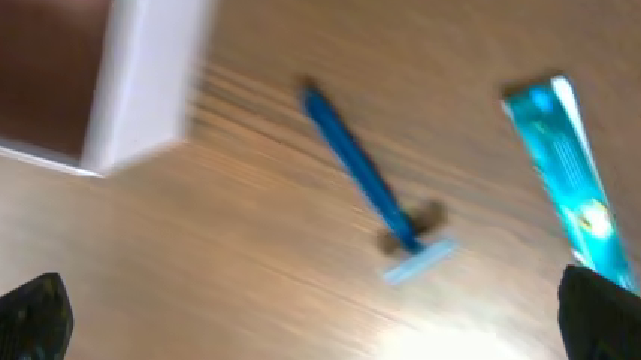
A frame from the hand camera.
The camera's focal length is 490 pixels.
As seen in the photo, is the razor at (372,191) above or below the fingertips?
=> above
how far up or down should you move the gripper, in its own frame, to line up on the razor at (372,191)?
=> down: 7.7 cm
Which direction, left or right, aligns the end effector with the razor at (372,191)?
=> right
